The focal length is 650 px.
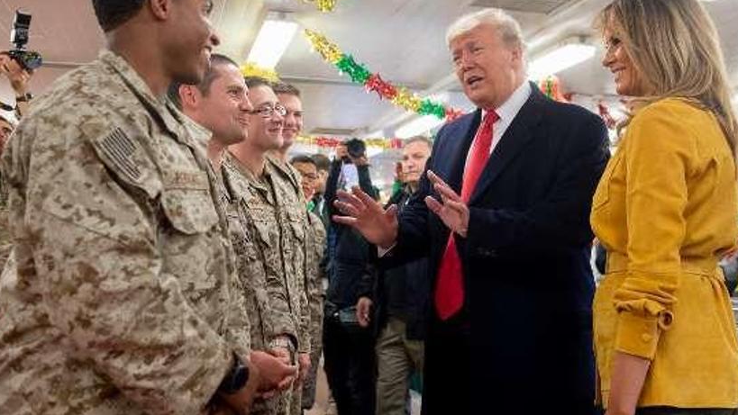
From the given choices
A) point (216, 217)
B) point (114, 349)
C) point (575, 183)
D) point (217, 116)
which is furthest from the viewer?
point (217, 116)

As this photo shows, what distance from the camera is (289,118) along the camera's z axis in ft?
10.3

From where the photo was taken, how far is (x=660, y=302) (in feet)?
4.05

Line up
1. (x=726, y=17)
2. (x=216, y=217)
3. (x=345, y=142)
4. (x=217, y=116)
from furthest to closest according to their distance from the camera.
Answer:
(x=726, y=17) → (x=345, y=142) → (x=217, y=116) → (x=216, y=217)

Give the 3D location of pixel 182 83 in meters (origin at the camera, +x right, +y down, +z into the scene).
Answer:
(-0.39, -0.26, 1.35)

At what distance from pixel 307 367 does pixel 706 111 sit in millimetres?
1728

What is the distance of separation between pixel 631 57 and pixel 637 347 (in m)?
0.63

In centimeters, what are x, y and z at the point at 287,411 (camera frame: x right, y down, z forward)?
(-28, 71, 225)

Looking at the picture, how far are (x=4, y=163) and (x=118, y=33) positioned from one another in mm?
306

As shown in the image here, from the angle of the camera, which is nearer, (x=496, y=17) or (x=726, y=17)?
(x=496, y=17)

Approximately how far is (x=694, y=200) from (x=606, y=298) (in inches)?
10.6

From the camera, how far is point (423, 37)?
22.8 feet

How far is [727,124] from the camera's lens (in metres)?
1.39

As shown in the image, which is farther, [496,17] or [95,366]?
[496,17]

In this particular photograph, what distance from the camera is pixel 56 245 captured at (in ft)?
3.21

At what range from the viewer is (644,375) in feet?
4.13

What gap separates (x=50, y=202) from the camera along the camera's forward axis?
3.23ft

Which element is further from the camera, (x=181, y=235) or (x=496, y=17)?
(x=496, y=17)

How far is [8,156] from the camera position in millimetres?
1097

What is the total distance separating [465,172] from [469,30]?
449mm

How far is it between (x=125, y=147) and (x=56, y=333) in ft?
1.06

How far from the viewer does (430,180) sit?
6.50 feet

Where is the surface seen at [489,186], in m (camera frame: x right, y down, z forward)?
(0.35, -0.06, 1.88)
